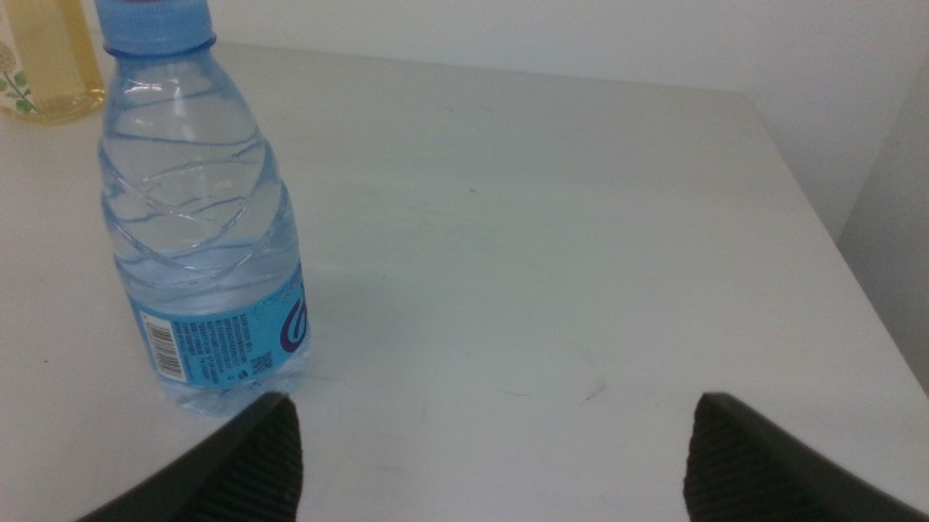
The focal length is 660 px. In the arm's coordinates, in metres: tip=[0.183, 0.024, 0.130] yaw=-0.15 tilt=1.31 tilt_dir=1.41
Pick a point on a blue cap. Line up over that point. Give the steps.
Blue cap: pixel (153, 28)
Going straight down, the gripper lands: below the image
Offset right in the image ≈ -0.098 m
Offset up in the image ≈ 0.111 m
Image right, in the arm's axes = (cos(yaw), sin(yaw)) = (cos(-0.15), sin(-0.15)) = (0.989, -0.149)
Image up, in the arm's axes = (-sin(yaw), cos(yaw)) = (0.149, 0.989)
Move = offset right × image right + offset up × image up = -0.098 × (0.989, -0.149) + 0.111 × (0.149, 0.989) = (-0.080, 0.124) m
Goal = tip + move = (0.183, 0.024) + (-0.080, 0.124) = (0.103, 0.148) m
Distance to move = √((-0.080)² + 0.124²) = 0.148 m
Lined up to begin with (within 0.02 m)? 0.148 ≥ 0.02, so no
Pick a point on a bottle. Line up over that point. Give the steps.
Bottle: pixel (198, 212)
Going straight down, the gripper lands: below the image
Offset right in the image ≈ -0.095 m
Offset up in the image ≈ 0.108 m
Image right, in the arm's axes = (cos(yaw), sin(yaw)) = (cos(-0.15), sin(-0.15)) = (0.989, -0.149)
Image up, in the arm's axes = (-sin(yaw), cos(yaw)) = (0.149, 0.989)
Move = offset right × image right + offset up × image up = -0.095 × (0.989, -0.149) + 0.108 × (0.149, 0.989) = (-0.078, 0.121) m
Goal = tip + move = (0.183, 0.024) + (-0.078, 0.121) = (0.105, 0.145) m
Distance to move = √((-0.078)² + 0.121²) = 0.144 m
Lined up to begin with (within 0.02 m)? 0.144 ≥ 0.02, so no
